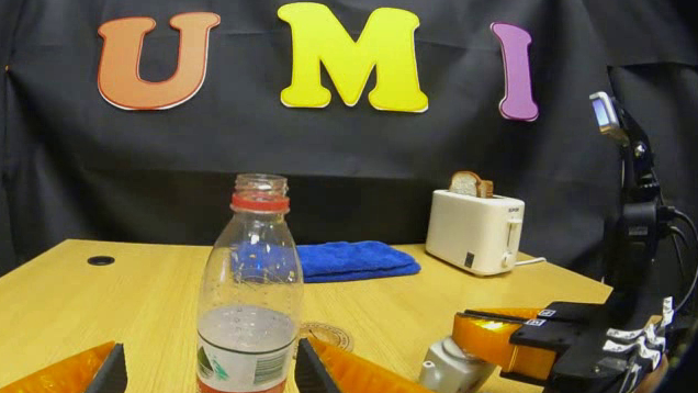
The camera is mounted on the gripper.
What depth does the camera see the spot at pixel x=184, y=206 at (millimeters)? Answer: Approx. 667 millimeters
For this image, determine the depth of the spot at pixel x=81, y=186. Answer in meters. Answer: Approx. 0.601 meters
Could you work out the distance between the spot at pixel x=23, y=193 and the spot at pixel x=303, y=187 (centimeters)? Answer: Approx. 64.9 centimeters
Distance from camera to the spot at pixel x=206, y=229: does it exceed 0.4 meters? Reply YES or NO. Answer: YES
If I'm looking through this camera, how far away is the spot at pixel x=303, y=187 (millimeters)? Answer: Approx. 706 millimeters
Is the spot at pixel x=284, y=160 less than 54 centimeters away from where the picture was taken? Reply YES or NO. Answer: NO
